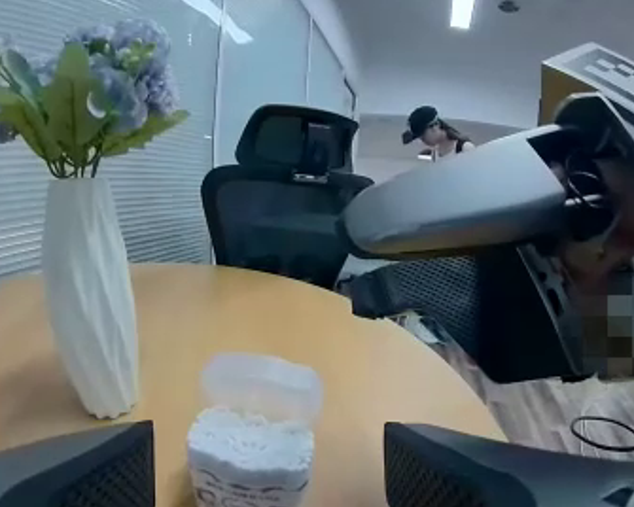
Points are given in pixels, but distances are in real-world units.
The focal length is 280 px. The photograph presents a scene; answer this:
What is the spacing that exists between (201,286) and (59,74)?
516mm

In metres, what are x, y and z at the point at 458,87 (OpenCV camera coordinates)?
(2.086, -2.410, 3.758)

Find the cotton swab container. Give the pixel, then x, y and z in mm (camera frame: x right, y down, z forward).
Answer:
(252, 451), at (-32, 104, 126)

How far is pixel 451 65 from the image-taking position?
3.664 metres

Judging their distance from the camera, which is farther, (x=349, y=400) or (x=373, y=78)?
(x=373, y=78)

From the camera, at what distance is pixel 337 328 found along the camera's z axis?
45.4cm

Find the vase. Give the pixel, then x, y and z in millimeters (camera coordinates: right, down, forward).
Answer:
[93,301], at (-163, 33, 169)

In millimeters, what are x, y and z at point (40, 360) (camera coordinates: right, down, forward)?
(-340, 127, 241)

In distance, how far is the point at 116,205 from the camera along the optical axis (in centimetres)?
81.0

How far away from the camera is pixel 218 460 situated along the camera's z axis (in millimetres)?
117

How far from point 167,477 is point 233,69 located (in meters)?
1.610

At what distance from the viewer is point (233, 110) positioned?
1.347 m

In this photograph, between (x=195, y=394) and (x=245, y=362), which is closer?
(x=245, y=362)

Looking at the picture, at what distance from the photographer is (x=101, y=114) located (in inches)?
5.58

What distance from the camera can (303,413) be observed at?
149mm

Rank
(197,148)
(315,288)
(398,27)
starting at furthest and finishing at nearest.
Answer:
(398,27) → (197,148) → (315,288)

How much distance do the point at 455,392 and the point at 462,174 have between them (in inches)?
12.30

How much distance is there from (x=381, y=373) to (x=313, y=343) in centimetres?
10.6

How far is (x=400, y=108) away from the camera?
402.0 centimetres
